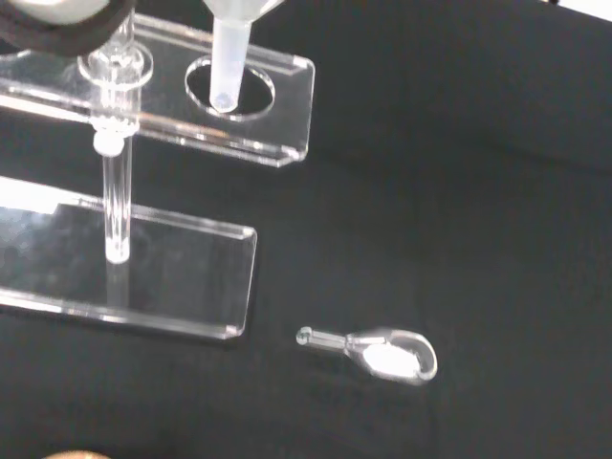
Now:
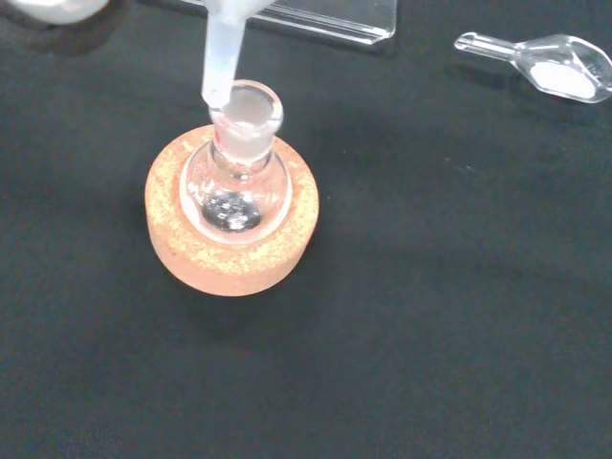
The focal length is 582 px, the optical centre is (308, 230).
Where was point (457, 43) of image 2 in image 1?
[298, 338]
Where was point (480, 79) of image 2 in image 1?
[319, 366]
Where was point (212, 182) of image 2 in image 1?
out of view
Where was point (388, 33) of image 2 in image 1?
[239, 331]
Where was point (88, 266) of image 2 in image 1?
out of view
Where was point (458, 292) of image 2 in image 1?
out of view
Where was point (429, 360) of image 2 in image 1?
out of view
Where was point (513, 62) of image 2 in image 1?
[346, 352]
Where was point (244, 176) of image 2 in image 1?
out of view
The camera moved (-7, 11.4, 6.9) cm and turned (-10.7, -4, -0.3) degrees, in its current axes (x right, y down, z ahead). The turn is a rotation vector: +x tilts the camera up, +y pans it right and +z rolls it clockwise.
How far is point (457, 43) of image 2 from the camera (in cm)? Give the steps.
Match in image 1: (298, 338)
Lens distortion: small
Corrected for the turn = (298, 338) rotated by (10.7, 4, 0.3) degrees = (338, 228)
Parallax in y = 228 - 43 = 185 px
Pixels from centre = 228 - 230 = -2 px
Depth = (focal length × move down - pixels from centre × move ahead) / parallax = (582 × 11.4 - (-2) × 6.9) / 185 = (6634.8 - (-13.8)) / 185 = 6648.6 / 185 = 35.9 cm
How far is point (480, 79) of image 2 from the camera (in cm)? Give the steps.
Match in image 1: (319, 366)
Lens distortion: small
Corrected for the turn = (319, 366) rotated by (10.7, 4, 0.3) degrees = (359, 255)
Parallax in y = 255 - 79 = 176 px
Pixels from centre = 255 - 230 = 25 px
Depth = (focal length × move down - pixels from centre × move ahead) / parallax = (582 × 11.4 - 25 × 6.9) / 176 = (6634.8 - 172.5) / 176 = 6462.3 / 176 = 36.7 cm
